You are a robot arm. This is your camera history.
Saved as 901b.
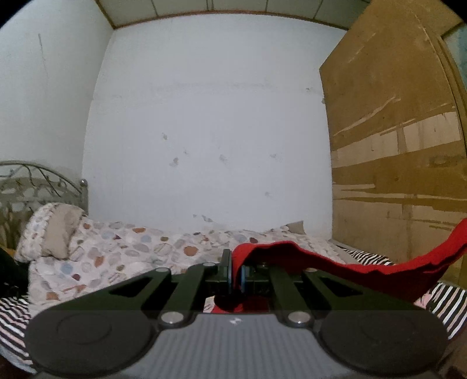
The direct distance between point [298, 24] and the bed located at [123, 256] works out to 2.72 m.
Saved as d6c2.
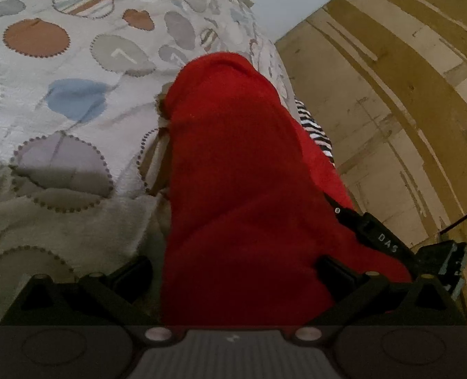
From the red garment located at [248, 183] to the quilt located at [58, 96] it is 0.14 m.
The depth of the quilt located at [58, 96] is 0.13 m.
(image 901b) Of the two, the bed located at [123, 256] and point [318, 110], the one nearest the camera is the bed located at [123, 256].
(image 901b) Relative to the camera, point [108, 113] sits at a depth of 1.71 m.
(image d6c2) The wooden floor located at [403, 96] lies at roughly 0.75 m from the camera.
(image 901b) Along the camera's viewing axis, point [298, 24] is 1.77 m out.
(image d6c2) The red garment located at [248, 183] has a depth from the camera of 0.14 m.
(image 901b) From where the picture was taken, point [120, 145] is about 1.72 m away.
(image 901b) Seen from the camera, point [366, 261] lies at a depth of 0.87 m.
